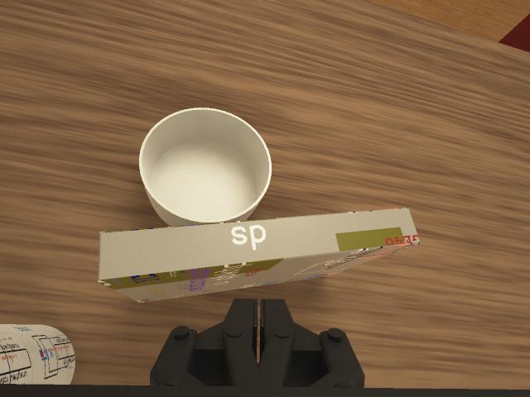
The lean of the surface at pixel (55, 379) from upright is 0°.
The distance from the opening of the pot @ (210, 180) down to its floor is 5 cm.
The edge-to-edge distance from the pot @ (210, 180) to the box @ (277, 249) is 3 cm.
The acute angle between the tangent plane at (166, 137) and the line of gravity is 2°.
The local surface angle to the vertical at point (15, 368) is 0°.
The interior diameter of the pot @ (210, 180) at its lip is 11 cm.
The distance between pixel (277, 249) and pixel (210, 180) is 17 cm.
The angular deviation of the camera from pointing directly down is 26°.
